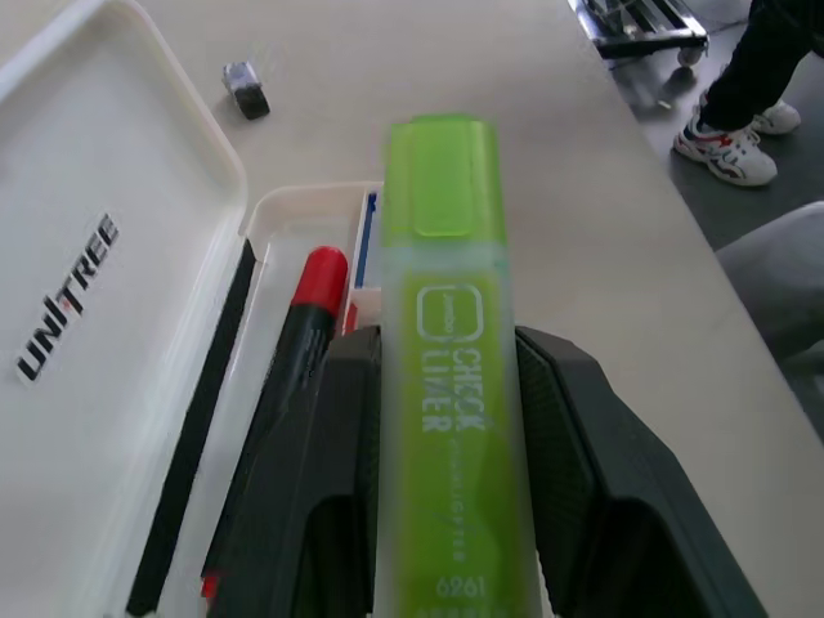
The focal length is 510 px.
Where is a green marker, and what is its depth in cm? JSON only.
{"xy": [456, 537], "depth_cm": 7.7}
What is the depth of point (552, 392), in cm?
7.5
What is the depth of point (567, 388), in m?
0.07
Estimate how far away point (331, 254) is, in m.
0.20
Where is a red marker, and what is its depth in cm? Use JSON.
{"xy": [310, 321], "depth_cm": 17.9}
